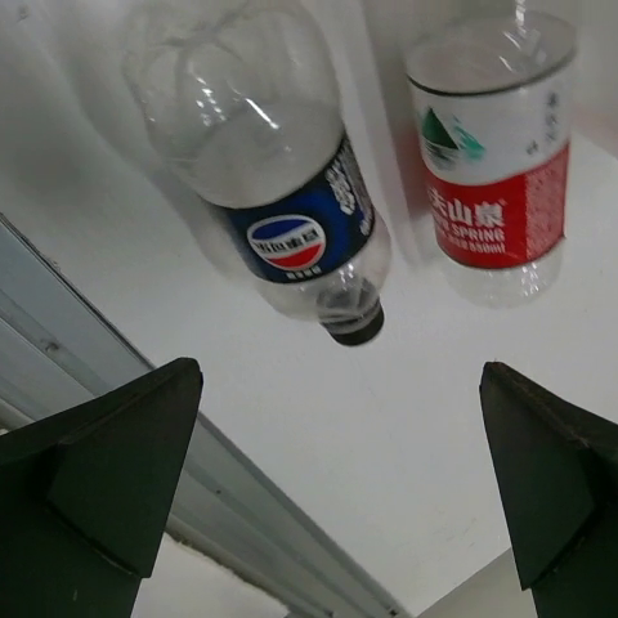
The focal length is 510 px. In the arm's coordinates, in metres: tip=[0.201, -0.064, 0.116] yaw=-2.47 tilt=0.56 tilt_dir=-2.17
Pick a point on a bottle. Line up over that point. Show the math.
Bottle: pixel (489, 71)
Going straight down, the gripper lands at: (262, 270)
Gap right in the picture ≈ 0.087 m
Gap up in the picture ≈ 0.060 m
Picture right, in the arm's axes = (cos(yaw), sin(yaw)) = (cos(-2.47), sin(-2.47)) = (-0.783, -0.622)
Picture up, in the arm's axes = (-sin(yaw), cos(yaw)) = (0.622, -0.783)
Move = gap right · picture right + gap up · picture up = 0.087 · (-0.783, -0.622) + 0.060 · (0.622, -0.783) = (-0.031, -0.101) m
Target = tip + move = (0.201, -0.064) + (-0.031, -0.101) = (0.170, -0.165) m
Distance to move = √((-0.031)² + (-0.101)²) = 0.106 m
Already lined up (within 0.02 m)? 0.106 ≥ 0.02, so no
